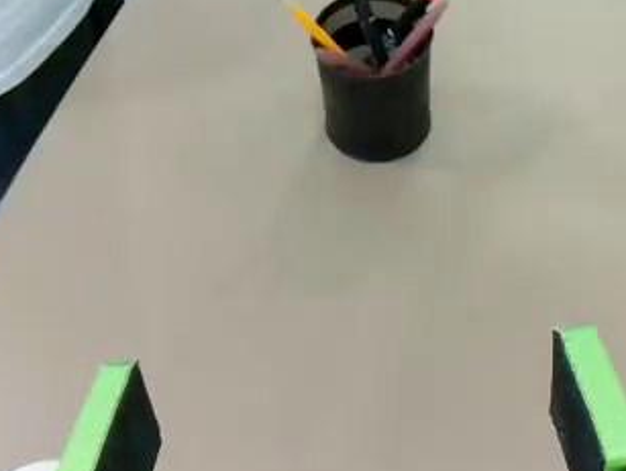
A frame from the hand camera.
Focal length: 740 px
How far away does the surface at [337, 127] sit from the point where this was shot? Round it. Tell me briefly. Answer: Roughly 53 centimeters.
How far away does the surface at [514, 107] sit from the point where this was shot? Round it. Tell me briefly. Answer: Roughly 56 centimeters.
How far away does the surface at [113, 127] sit from the point where this was shot? Round it. Tell me briefly. Answer: Roughly 59 centimeters.
How far away does the surface at [363, 13] sit from the point where this was shot? Round it. Tell me briefly. Answer: Roughly 48 centimeters.
How far away does the surface at [166, 115] sit from the point where this was shot? Round it. Tell me briefly. Answer: Roughly 59 centimeters.
How far away does the surface at [529, 315] sit from the point where this was shot? Round it. Tell me briefly. Answer: Roughly 48 centimeters.
